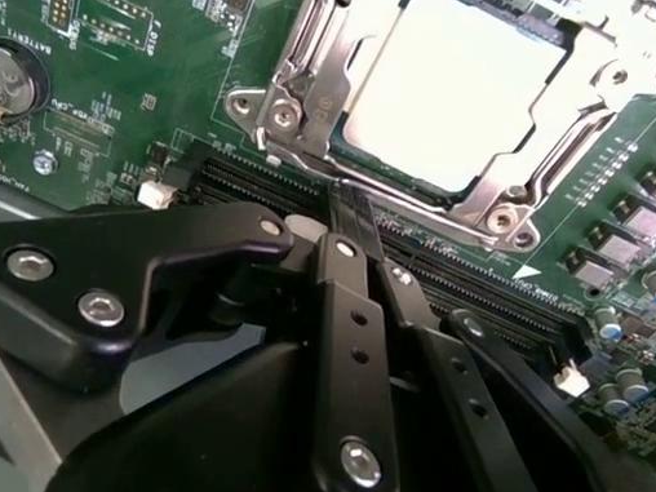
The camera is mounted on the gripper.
Q: How wide is the cpu, for grasping purposes, in inches?
A: 1.7
Q: Could you tell me how far apart the cpu at (x=452, y=80) and the lowered cover at (x=304, y=66) really are, in inches?
A: 1.5
Q: Tell me the distance from the viewpoint to the cpu. Answer in inches.
A: 5.0
